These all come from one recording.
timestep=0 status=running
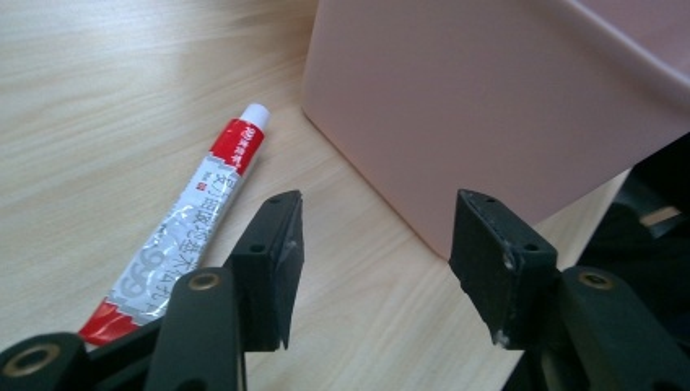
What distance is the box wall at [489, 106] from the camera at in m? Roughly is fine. 0.13m or so.
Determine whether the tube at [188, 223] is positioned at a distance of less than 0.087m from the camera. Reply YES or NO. NO
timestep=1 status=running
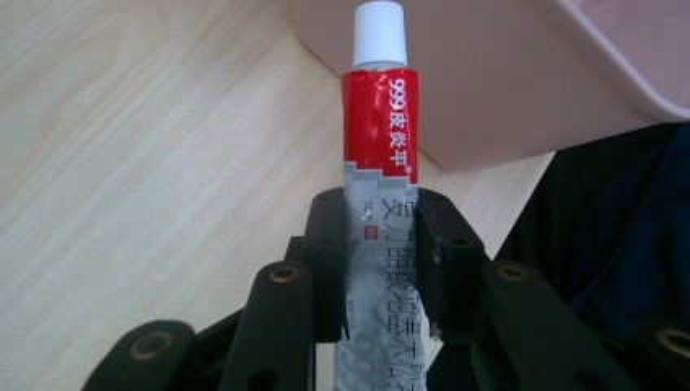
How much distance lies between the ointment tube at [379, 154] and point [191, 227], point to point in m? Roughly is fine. My estimate is 0.13m.
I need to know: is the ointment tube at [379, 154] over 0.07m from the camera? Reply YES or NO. YES
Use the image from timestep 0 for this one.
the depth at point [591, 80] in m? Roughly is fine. The depth is 0.10m.
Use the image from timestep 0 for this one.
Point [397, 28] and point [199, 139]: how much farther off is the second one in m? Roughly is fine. About 0.05m further away.
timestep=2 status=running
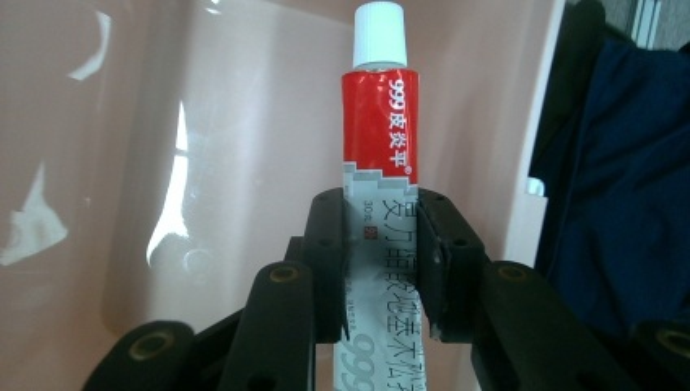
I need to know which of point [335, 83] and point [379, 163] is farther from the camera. Point [335, 83] is farther.
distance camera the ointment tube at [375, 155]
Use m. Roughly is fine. Close to 0.10m.
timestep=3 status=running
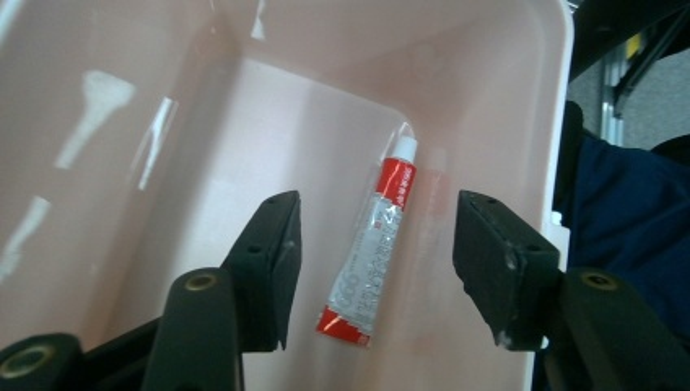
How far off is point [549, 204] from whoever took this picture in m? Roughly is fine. That's 0.11m.
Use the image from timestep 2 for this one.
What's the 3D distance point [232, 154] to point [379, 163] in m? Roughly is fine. About 0.13m apart.
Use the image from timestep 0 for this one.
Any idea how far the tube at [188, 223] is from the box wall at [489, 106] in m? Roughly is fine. Looks like 0.13m.
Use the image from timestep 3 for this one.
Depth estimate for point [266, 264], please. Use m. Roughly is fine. 0.07m from the camera.
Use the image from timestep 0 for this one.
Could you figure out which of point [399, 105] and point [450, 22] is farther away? Point [399, 105] lies farther out.
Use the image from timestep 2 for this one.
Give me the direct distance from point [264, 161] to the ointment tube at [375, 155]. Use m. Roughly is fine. Estimated: 0.12m.
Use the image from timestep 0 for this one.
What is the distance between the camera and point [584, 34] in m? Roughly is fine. Somewhere near 0.10m.
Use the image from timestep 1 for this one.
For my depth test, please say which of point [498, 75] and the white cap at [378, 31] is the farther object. Point [498, 75] is more distant.
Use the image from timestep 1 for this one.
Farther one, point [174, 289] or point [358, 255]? Point [174, 289] is farther.
